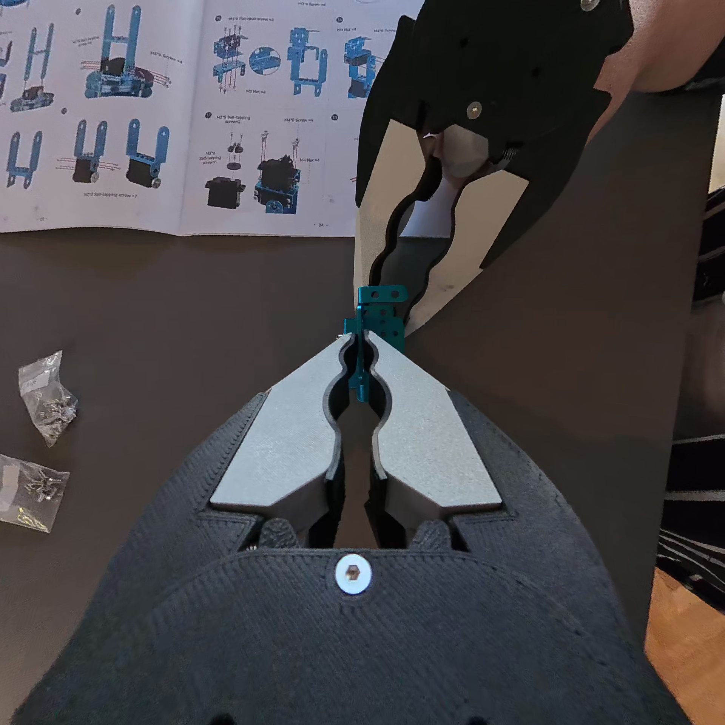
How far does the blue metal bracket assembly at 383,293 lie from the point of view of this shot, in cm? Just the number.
15.5
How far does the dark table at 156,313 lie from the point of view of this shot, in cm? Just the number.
22.0
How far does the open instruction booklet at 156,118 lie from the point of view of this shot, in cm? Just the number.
22.7
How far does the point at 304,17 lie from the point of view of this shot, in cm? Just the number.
24.0
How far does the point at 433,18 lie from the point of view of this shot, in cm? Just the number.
11.9
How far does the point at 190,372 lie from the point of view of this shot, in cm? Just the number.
21.3
